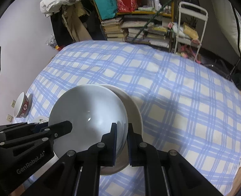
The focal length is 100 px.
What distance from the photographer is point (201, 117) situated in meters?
0.144

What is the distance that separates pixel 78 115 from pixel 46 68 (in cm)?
40.8

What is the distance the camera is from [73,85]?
25.0 cm

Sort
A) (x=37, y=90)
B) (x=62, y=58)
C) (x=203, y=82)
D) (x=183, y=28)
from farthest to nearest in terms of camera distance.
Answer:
(x=183, y=28)
(x=62, y=58)
(x=37, y=90)
(x=203, y=82)

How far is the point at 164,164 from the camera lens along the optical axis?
60 mm

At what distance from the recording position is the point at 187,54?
2.154 ft

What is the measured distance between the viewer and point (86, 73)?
265 mm

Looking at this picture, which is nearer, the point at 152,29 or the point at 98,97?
the point at 98,97

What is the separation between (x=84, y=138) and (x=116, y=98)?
89mm

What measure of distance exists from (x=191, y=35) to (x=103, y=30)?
2.712 ft

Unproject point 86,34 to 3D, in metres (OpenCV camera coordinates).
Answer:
(-0.363, -0.682, 0.843)

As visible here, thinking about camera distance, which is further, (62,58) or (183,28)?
(183,28)

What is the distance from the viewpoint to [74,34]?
0.825 m

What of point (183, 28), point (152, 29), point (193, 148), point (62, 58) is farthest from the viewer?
point (152, 29)

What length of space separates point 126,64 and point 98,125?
17.5 cm

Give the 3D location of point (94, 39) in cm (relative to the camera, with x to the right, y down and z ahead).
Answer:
(-29.2, -65.9, 94.2)

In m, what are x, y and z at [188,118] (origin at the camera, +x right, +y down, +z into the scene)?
(0.131, 0.039, 0.153)

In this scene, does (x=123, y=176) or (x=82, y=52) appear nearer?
(x=123, y=176)

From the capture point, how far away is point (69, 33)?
2.546 ft

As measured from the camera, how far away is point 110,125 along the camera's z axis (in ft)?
0.474

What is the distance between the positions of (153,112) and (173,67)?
0.138 m

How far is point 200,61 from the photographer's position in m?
0.688

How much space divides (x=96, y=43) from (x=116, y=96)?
1.123ft
